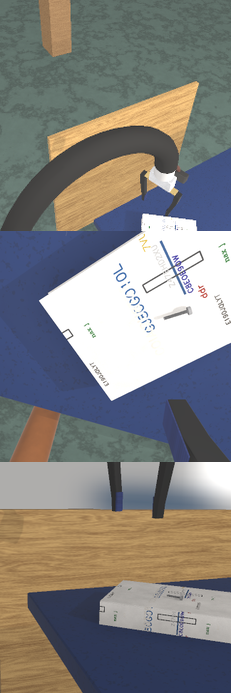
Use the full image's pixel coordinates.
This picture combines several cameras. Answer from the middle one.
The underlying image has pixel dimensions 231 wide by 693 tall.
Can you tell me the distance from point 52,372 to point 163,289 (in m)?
0.154

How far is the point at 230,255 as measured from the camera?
191mm

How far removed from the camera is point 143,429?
30.7 centimetres

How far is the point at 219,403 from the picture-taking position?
294 millimetres

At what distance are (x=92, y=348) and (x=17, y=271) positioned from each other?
104mm

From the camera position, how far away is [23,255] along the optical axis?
216 mm

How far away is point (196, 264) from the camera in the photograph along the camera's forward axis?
19.2 centimetres

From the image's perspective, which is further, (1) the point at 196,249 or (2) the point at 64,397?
(2) the point at 64,397

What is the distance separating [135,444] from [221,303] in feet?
3.665

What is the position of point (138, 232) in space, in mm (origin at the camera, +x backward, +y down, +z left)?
(-212, -103, -21)

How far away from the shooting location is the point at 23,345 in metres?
0.253

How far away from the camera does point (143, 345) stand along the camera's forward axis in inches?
8.66

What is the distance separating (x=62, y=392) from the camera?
0.916 ft

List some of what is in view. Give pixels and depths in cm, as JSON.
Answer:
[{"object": "bolt", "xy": [180, 313], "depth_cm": 20.4}, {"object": "book", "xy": [153, 290], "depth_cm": 19.9}]

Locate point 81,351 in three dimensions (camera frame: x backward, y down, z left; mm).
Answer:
(-220, 5, 32)

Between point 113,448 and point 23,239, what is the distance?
1163 millimetres

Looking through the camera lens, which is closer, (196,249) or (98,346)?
(196,249)
